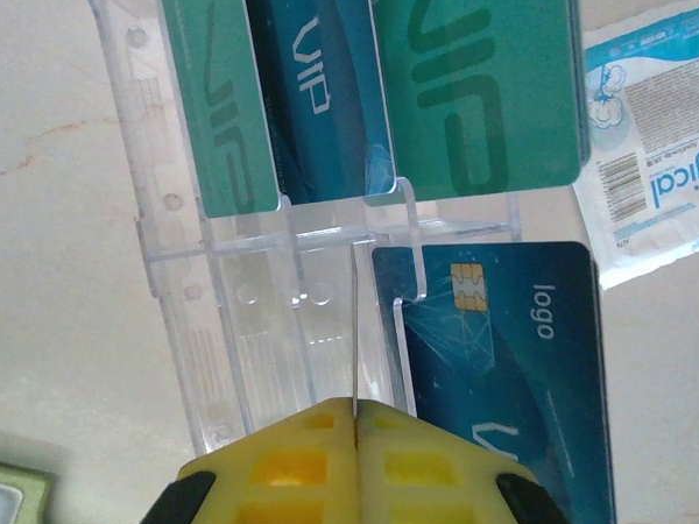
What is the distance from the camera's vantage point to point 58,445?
18.6 cm

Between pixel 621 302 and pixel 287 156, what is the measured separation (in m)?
0.18

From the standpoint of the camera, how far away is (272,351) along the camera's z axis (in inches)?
7.54

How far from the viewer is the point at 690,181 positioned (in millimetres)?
204

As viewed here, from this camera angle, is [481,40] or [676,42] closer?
[481,40]

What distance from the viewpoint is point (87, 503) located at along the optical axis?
0.19 meters

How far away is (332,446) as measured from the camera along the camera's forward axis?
0.07 metres

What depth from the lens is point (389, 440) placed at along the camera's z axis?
74 mm

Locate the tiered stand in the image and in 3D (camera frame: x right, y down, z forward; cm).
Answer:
(212, 316), at (-5.6, 2.2, 18.6)

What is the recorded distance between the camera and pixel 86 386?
0.18 meters

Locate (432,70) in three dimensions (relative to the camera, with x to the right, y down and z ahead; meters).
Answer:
(0.017, -0.038, 0.091)

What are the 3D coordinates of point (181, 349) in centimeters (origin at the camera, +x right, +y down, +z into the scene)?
(-6.9, 3.6, 18.6)

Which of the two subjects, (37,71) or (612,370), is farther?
(612,370)

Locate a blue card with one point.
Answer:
(502,374)

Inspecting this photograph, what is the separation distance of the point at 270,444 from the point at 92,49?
164mm

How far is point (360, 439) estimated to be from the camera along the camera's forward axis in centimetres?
7.4

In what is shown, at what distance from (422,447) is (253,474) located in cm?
2.6

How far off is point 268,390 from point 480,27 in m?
0.16

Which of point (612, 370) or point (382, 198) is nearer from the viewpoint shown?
point (382, 198)
